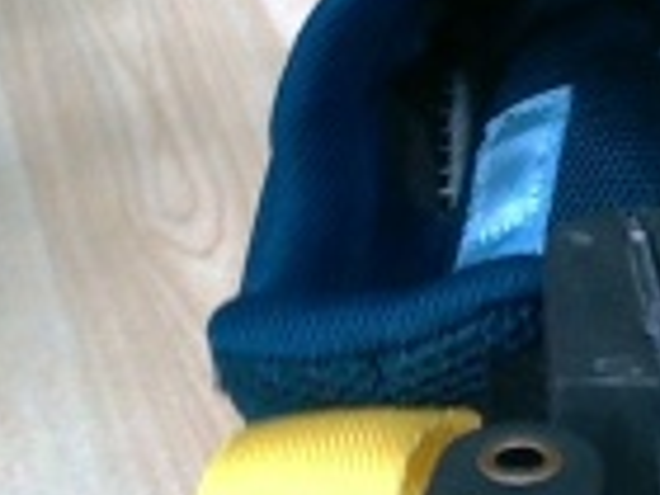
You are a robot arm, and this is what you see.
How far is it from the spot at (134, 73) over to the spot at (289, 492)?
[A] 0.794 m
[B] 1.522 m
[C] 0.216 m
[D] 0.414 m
[C]

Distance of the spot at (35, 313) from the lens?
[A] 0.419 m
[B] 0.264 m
[B]

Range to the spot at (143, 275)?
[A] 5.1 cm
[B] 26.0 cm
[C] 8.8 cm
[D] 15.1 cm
[B]

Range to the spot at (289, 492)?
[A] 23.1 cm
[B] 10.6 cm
[B]

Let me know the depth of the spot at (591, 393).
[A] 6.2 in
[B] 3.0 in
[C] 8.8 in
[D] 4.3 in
[B]

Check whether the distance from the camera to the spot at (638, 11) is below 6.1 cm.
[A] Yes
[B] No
[B]

